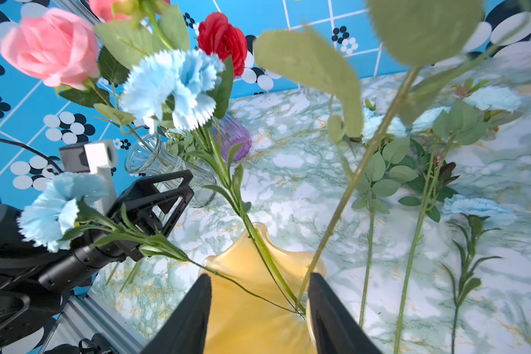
If a curtain were drawn across the photo starting from the right edge, would the blue bloom near (46,219) be hidden before the centre is?
no
Taking x to grow rightward, would the offset dx = x_object - x_centre for the blue carnation near (164,74) be positive or negative?
negative
If the gripper were lined up over the blue carnation near (164,74) but meant to reach the blue bloom near (46,219), which way should it shift in the image, left or right?
left
